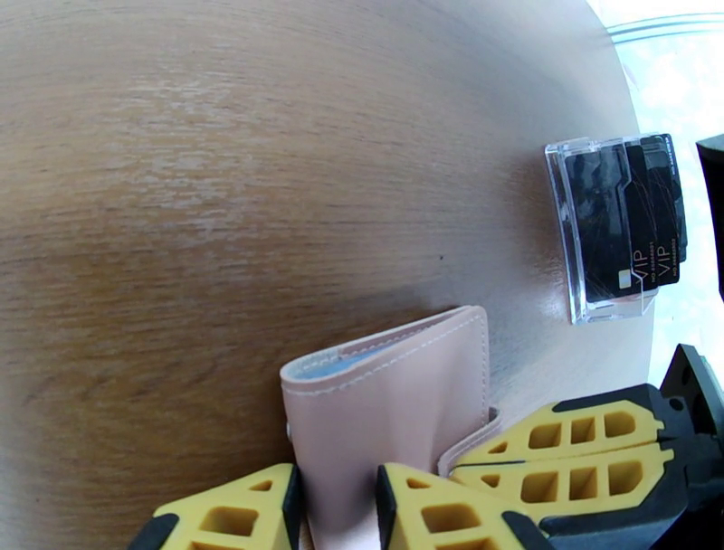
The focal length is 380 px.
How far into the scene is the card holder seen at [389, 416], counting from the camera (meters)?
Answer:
Close to 0.094 m.
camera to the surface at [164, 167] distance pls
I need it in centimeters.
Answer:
Depth: 7.1 cm.
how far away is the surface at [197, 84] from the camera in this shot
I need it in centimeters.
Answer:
7.3 cm, roughly.
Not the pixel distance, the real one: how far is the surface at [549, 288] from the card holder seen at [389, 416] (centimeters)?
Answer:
Somewhere around 11.9 cm.
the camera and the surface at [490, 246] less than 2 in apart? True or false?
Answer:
False
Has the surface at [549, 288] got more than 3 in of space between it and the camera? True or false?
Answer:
True
